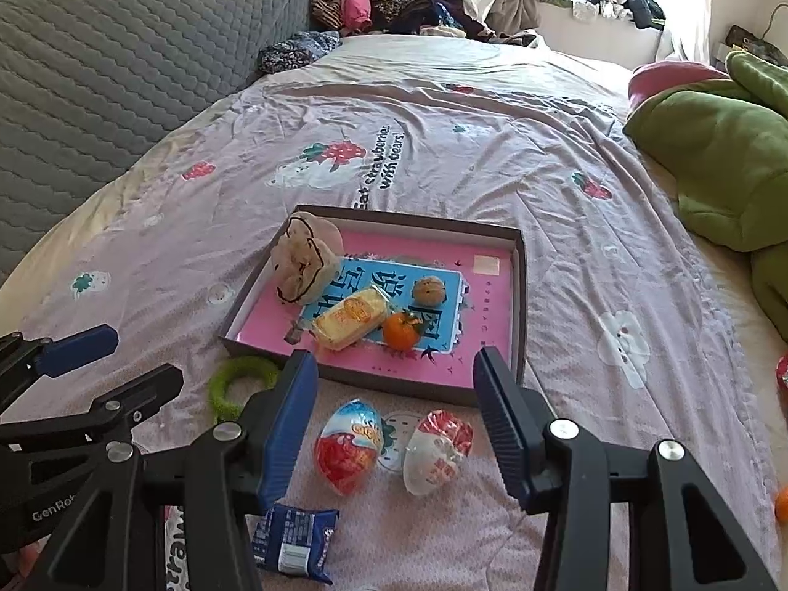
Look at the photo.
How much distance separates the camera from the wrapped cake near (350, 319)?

Roughly 36.6 cm

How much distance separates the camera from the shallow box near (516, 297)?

Roughly 40.5 cm

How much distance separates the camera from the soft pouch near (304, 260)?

Roughly 41.1 cm

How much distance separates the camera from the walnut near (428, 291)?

Roughly 39.3 cm

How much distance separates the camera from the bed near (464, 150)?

Roughly 64.1 cm

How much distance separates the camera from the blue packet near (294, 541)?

Roughly 20.9 cm

